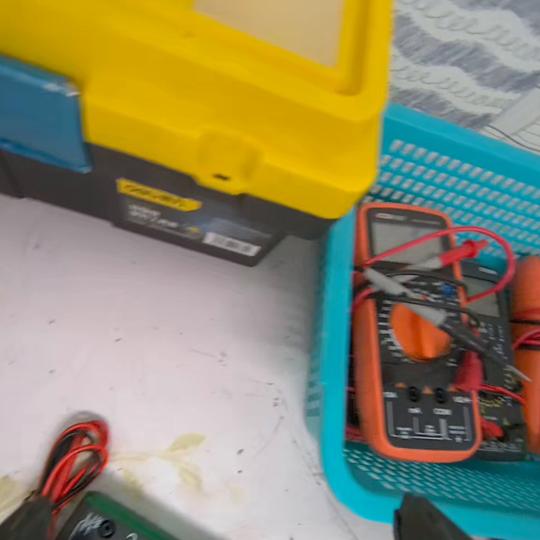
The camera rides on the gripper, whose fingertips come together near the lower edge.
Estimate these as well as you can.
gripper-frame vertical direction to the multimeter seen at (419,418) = Down.
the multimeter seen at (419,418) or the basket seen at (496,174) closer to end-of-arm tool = The multimeter.
